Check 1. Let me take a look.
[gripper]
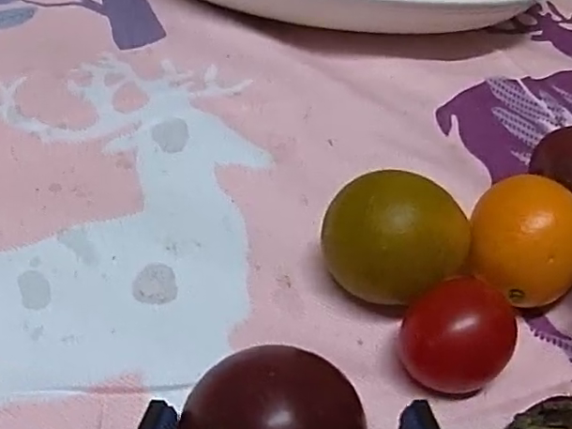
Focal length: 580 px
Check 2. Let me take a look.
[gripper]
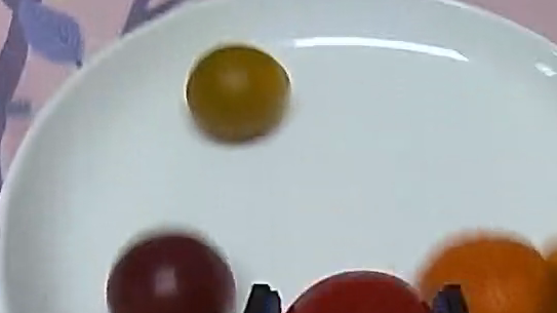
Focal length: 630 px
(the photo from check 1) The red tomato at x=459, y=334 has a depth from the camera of 13.4 cm.
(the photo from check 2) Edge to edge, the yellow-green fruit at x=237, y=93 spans 4.2 cm.
